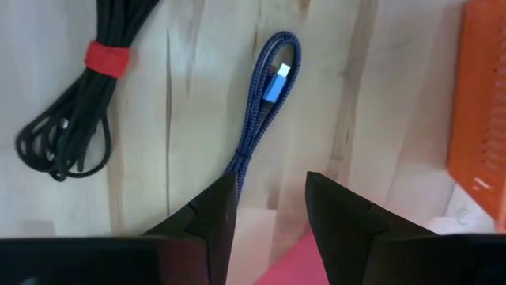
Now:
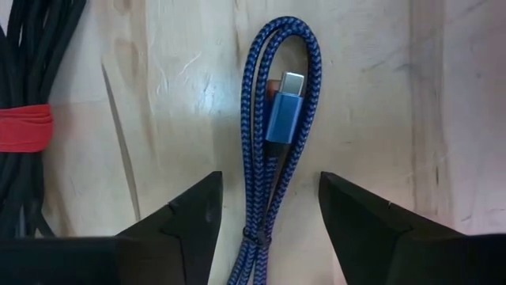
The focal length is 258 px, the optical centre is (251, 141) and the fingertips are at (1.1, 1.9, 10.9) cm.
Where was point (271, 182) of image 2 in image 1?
[259, 123]
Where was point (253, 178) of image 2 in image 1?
[250, 118]
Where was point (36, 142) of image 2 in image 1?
[118, 71]
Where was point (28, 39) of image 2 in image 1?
[131, 7]
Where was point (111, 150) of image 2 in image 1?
[160, 85]
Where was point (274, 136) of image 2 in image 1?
[267, 97]
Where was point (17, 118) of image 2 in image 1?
[116, 54]
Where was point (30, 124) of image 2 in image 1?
[121, 59]
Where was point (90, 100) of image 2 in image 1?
[153, 50]
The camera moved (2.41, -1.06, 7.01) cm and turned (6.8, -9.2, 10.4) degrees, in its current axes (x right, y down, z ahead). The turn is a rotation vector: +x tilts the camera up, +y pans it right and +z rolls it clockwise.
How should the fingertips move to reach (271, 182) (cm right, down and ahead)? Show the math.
Same point in image 1: (259, 123)
Lens distortion: small
Corrected for the turn = (259, 123) rotated by (-6.8, 9.2, -10.4) degrees = (300, 149)
Disparity in y = 149 − 182 = -33 px
Pixels from centre = 149 − 141 = 8 px
Depth = (focal length × move down − pixels from centre × move ahead) / disparity = (258 × (-1.06) − 8 × 7.01) / (-33) = (-273.48 − 56.08) / (-33) = -329.56 / (-33) = 10.0 cm
Right of the camera = (x − centre x) × depth / focal length = (271 − 251) × 10.0 / 258 = 0.8 cm
Down from the camera = (y − centre y) × depth / focal length = (182 − 141) × 10.0 / 258 = 1.6 cm
From the fingertips = (right, down, depth) − fingertips = (0.8, 1.6, 10.0) − (1.1, 1.9, 10.9) = (-0.3, -0.3, -0.9) cm
If I closed now, would that point be between the fingertips? yes
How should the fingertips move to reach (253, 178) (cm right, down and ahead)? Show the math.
Same point in image 1: (250, 118)
Lens distortion: small
Corrected for the turn = (250, 118) rotated by (-6.8, 9.2, -10.4) degrees = (290, 145)
Disparity in x = 290 − 253 = 37 px
Pixels from centre = 290 − 251 = 39 px
Depth = (focal length × move right − pixels from centre × move ahead) / disparity = (258 × 2.41 − 39 × 7.01) / 37 = (621.78 − 273.39) / 37 = 348.39 / 37 = 9.4 cm
Right of the camera = (x − centre x) × depth / focal length = (253 − 251) × 9.4 / 258 = 0.1 cm
Down from the camera = (y − centre y) × depth / focal length = (178 − 141) × 9.4 / 258 = 1.3 cm
From the fingertips = (right, down, depth) − fingertips = (0.1, 1.3, 9.4) − (1.1, 1.9, 10.9) = (-1.0, -0.6, -1.5) cm
If I closed now, would that point be between the fingertips? yes
